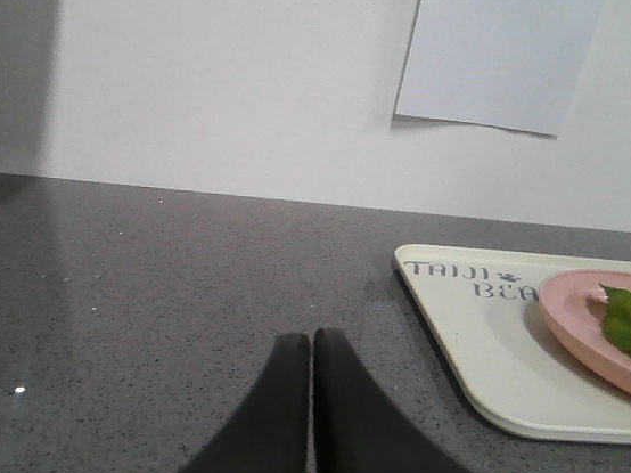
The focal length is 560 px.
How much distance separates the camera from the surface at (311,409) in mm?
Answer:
119
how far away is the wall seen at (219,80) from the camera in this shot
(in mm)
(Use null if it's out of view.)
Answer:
639
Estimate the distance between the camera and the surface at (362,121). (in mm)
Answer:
668
